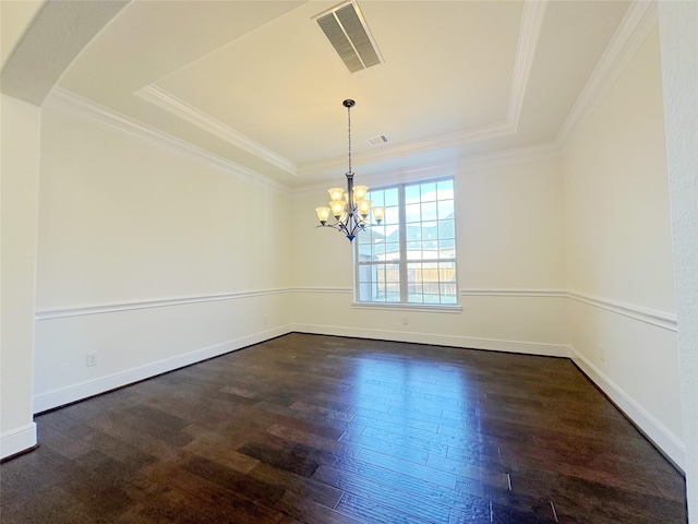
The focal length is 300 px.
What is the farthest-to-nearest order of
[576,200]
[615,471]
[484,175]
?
[484,175] → [576,200] → [615,471]

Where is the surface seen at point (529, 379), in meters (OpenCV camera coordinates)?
(1.81, 1.18, 2.98)

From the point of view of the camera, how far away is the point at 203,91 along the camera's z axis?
2.78 m

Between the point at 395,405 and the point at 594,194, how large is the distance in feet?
8.69

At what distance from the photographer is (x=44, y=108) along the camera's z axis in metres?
2.51

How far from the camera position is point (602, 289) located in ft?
8.83

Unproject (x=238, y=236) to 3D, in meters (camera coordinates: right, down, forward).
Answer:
(-1.63, -0.38, 4.38)

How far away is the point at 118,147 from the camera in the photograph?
118 inches

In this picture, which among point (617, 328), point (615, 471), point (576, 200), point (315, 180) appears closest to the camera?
point (615, 471)

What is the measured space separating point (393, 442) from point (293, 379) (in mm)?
1430

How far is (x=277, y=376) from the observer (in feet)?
10.5

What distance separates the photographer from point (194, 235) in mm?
3740

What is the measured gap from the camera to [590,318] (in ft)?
9.85

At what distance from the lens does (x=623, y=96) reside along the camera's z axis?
7.17ft

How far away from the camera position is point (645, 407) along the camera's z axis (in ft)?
6.64

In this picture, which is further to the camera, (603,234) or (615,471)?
(603,234)

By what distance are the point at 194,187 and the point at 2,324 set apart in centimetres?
236

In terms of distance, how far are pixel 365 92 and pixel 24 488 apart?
363 centimetres

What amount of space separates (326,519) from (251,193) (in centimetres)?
423

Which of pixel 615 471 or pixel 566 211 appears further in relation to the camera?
pixel 566 211

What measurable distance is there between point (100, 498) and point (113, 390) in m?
1.66

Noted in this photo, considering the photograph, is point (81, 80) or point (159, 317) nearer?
point (81, 80)

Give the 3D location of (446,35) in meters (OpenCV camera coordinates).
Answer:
(0.72, -1.66, 2.18)
